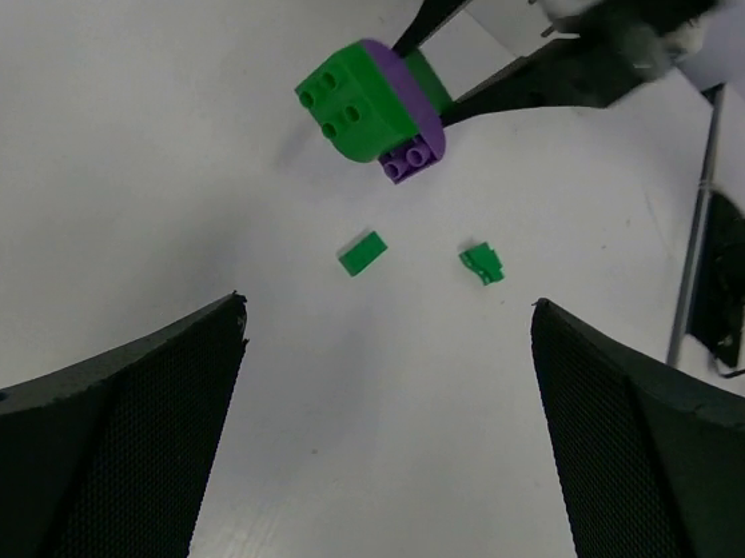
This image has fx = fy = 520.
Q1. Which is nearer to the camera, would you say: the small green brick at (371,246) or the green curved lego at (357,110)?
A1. The green curved lego.

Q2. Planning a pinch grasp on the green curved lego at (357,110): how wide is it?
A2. 0.036 m.

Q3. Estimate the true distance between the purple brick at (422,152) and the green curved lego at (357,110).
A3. 0.035 m.

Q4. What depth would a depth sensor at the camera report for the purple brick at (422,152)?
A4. 0.235 m.

